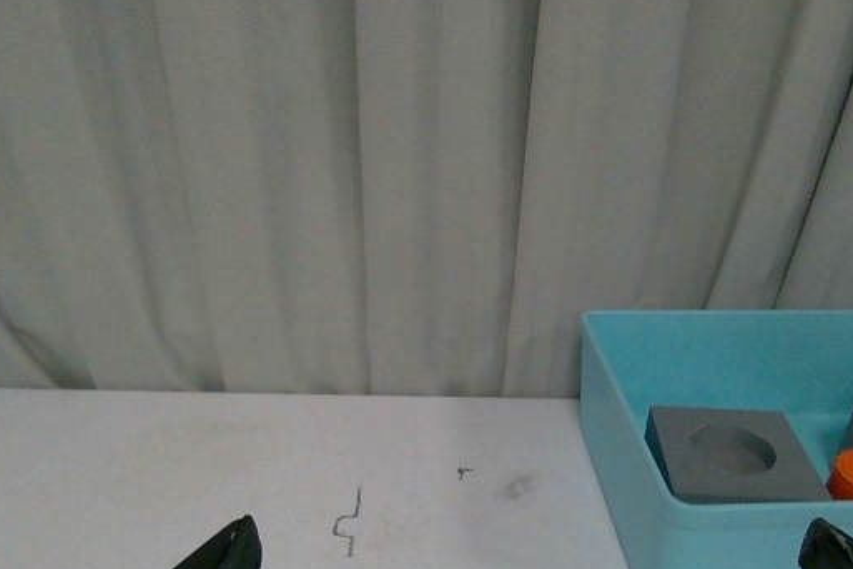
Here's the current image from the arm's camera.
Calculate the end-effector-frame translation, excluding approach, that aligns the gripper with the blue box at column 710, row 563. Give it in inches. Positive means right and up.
[+5.1, -7.6]
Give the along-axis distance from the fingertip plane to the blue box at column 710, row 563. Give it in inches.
7.2
